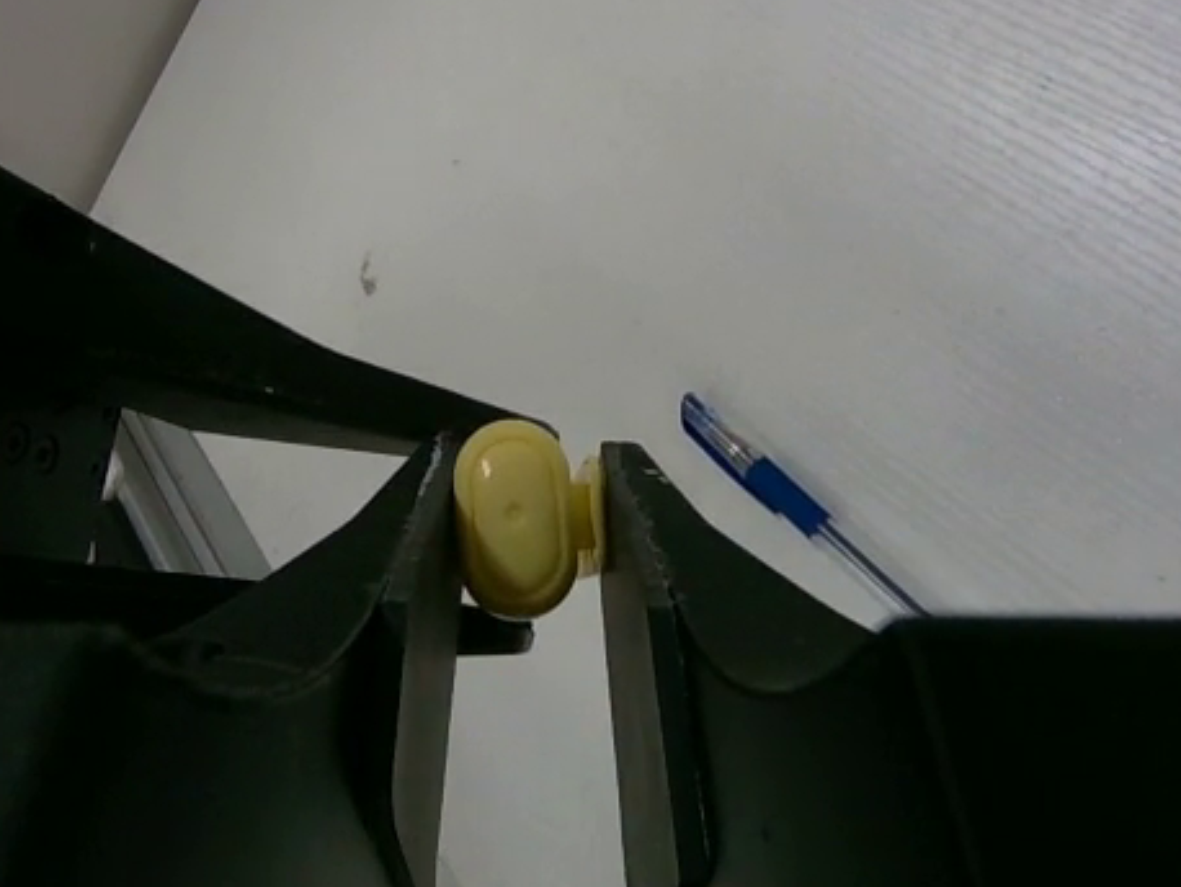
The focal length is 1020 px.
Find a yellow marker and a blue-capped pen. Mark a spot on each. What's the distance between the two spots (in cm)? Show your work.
Yellow marker: at (529, 524), depth ≈ 12.5 cm
Blue-capped pen: at (741, 460), depth ≈ 33.5 cm
Offset across the image ≈ 7.3 cm
Depth offset = 33.5 − 12.5 = 21.0 cm
Total distance = √(offset across the image² + depth offset²) = √(7.3² + 21.0²) = 22.2 cm
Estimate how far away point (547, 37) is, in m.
0.44
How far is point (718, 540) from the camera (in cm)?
10.2
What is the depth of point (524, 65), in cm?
44.8
